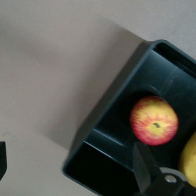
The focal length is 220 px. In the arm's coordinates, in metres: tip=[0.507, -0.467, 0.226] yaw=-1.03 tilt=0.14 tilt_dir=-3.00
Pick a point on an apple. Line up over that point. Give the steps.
Apple: at (153, 120)
Where the gripper would land: (84, 80)
Gap right in the image ~ 0.106 m
Gap up in the image ~ -0.046 m
Image right, in the arm's axes = (cos(yaw), sin(yaw)) = (cos(-1.03), sin(-1.03)) = (0.515, -0.857)
Image up, in the arm's axes = (-sin(yaw), cos(yaw)) = (0.857, 0.515)
Move = gap right * image right + gap up * image up = 0.106 * (0.515, -0.857) + (-0.046) * (0.857, 0.515) = (0.015, -0.115) m
New position = tip + move = (0.507, -0.467) + (0.015, -0.115) = (0.522, -0.582) m
Length of the move = sqrt(0.015**2 + (-0.115)**2) = 0.116 m
Already lined up (within 0.02 m)? 0.116 >= 0.02, so no
